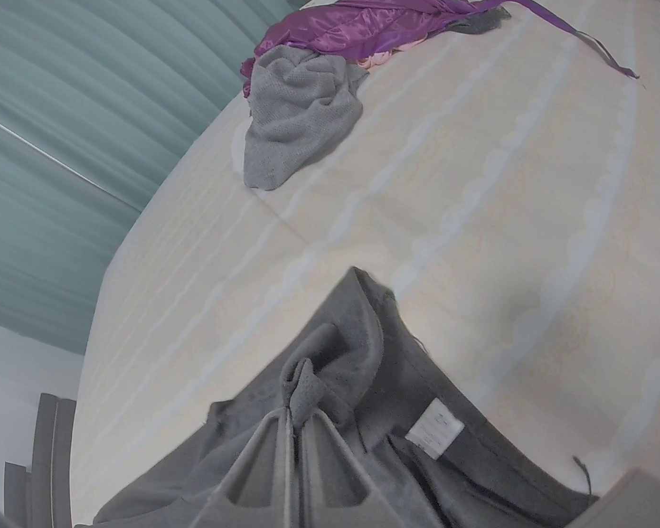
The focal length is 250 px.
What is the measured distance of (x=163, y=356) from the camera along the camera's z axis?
0.889ft

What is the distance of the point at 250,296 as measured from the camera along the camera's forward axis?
0.228 meters

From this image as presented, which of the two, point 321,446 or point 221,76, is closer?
point 321,446

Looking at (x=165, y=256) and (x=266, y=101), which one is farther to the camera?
(x=165, y=256)

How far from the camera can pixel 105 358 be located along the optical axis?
1.468 feet

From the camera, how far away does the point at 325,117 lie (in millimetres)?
250

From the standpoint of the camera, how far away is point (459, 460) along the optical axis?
0.091 meters

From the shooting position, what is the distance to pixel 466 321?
128mm

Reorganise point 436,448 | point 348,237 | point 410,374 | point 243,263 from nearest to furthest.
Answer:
point 436,448
point 410,374
point 348,237
point 243,263

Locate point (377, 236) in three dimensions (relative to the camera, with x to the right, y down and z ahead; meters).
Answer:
(0.035, -0.021, 0.185)

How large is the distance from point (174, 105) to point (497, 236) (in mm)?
1541

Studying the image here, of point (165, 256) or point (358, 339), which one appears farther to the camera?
point (165, 256)

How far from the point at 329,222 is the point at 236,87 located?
1.436 meters

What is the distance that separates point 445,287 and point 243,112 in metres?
0.725

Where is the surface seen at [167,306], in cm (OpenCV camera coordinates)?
(-25.1, 6.4, 32.7)

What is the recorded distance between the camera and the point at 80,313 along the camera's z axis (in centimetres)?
134.4

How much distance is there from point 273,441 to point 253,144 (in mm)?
328

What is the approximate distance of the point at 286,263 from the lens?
22.3 cm

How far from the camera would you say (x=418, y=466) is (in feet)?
0.299

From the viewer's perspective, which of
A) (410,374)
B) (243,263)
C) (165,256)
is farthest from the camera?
(165,256)

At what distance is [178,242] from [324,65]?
39.3 cm

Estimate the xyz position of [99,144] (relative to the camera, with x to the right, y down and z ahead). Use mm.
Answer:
(-1220, -697, 916)

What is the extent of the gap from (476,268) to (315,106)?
8.99 inches
